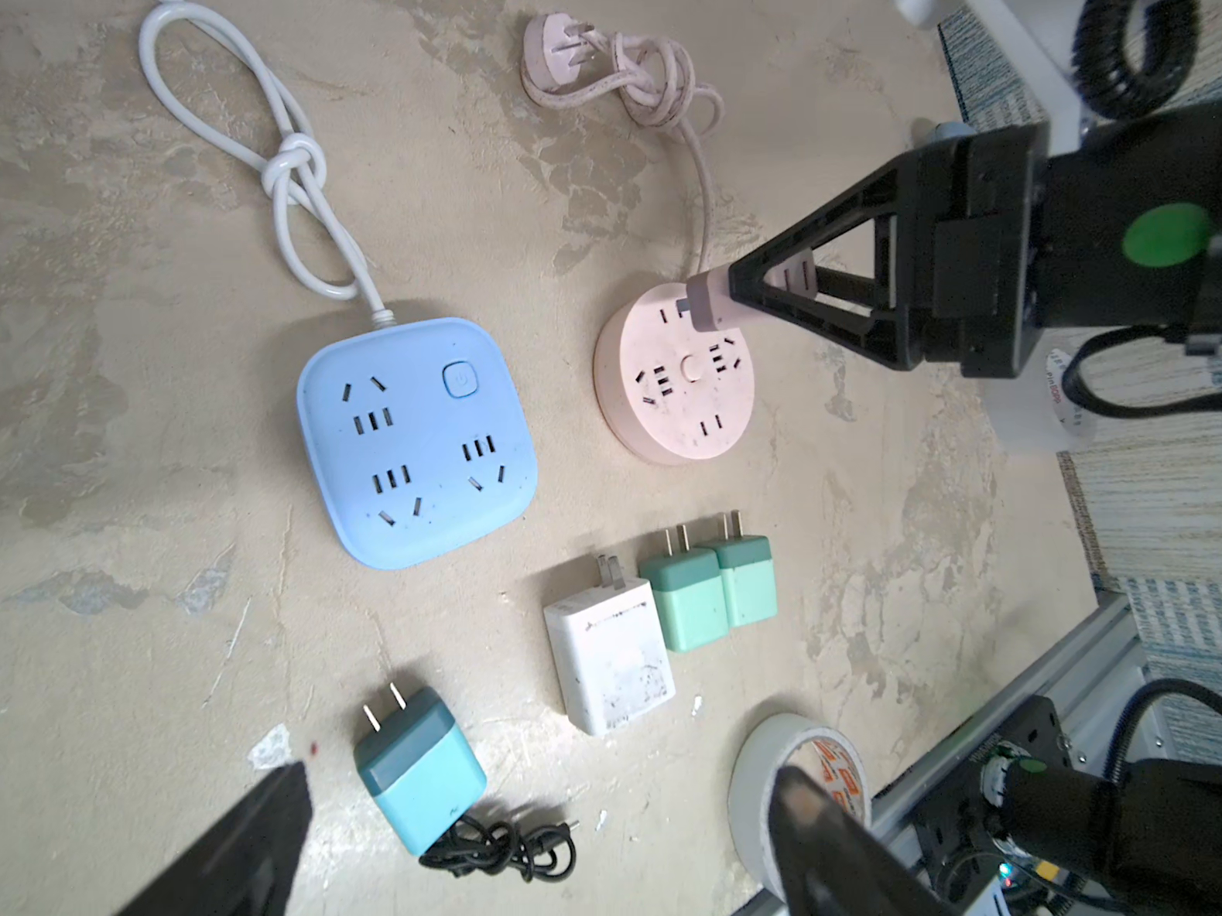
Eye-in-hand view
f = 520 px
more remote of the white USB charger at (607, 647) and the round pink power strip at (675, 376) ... The round pink power strip.
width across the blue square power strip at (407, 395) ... 10 cm.
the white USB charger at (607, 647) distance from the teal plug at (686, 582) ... 6 cm.
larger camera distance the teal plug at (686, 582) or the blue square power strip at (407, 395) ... The teal plug.
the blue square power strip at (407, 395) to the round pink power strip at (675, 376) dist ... 15 cm.
